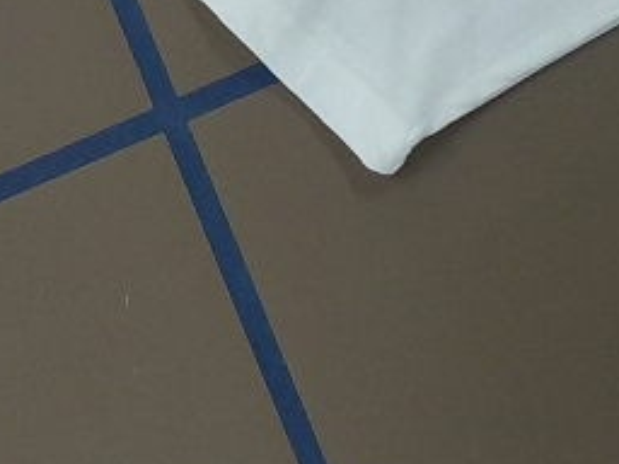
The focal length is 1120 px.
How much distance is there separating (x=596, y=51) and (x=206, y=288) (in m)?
0.170

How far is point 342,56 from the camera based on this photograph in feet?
1.373

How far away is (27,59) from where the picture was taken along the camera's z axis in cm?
43.6

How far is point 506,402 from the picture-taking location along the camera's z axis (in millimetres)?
416

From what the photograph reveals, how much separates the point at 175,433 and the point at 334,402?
0.062m

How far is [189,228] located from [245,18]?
0.083 m

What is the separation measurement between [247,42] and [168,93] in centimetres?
3.7

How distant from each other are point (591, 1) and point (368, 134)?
9.6cm

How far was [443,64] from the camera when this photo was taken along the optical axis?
41.4 cm

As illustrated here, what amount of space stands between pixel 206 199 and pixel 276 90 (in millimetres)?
49

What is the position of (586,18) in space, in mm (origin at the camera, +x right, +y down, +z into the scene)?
(102, -79, 409)

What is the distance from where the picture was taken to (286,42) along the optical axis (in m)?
0.420

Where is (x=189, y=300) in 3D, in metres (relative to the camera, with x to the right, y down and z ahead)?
(-0.045, 0.026, 0.430)

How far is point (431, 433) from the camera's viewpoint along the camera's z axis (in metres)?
0.420

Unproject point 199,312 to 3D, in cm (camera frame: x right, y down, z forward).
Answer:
(-4.2, 3.0, 42.9)

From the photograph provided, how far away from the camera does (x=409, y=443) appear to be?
0.421m

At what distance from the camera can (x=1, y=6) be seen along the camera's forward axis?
43.7 cm

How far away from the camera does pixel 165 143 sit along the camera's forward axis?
16.93 inches
